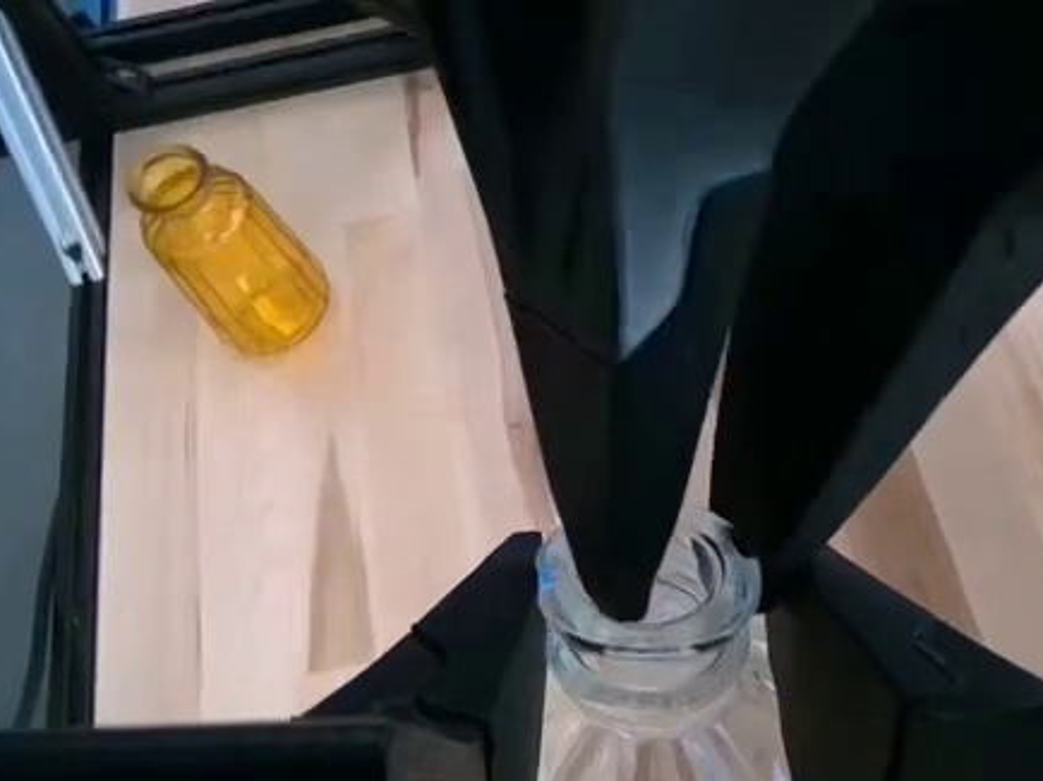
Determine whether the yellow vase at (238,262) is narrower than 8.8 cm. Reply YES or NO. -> YES.
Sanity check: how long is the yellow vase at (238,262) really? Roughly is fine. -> ~11 cm.
